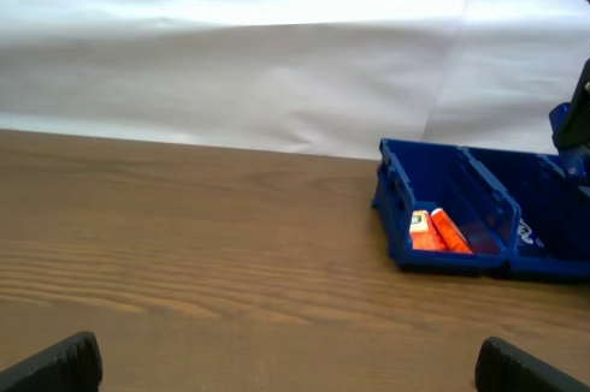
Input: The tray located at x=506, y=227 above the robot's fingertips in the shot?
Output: Yes
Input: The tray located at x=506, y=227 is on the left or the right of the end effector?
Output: Right
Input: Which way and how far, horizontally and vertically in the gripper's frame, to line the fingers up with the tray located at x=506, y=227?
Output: 7.7 inches to the right, then 3.8 inches down
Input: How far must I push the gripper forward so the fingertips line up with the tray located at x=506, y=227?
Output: 10.3 inches
